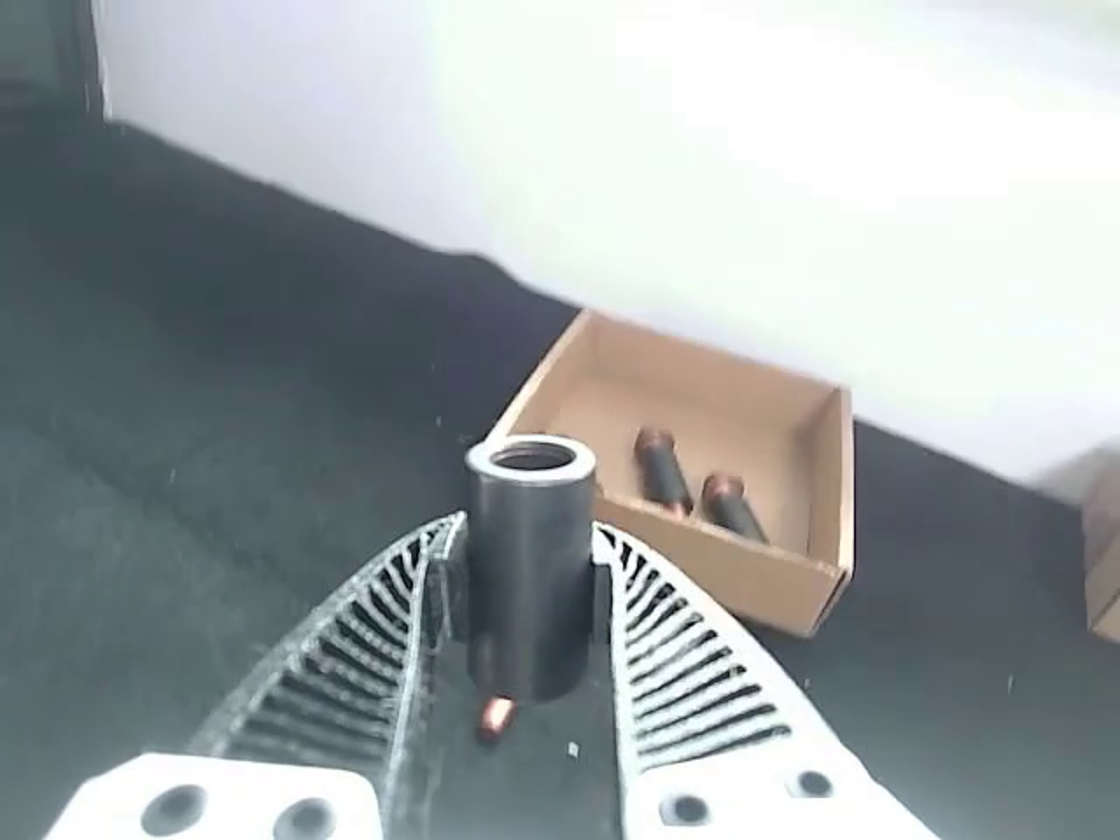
Can you estimate how long the dark grey cylindrical metal sleeve is in cm? Round it. Answer in JSON.
Answer: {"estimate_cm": 4}
Tell me how far into the scene the dark grey cylindrical metal sleeve sits, measured from the camera. I need it in cm. Round it. Answer in JSON.
Answer: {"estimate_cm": 12}
How far should the jaws open to grab the dark grey cylindrical metal sleeve in cm? Round it. Answer in JSON.
Answer: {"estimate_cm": 2}
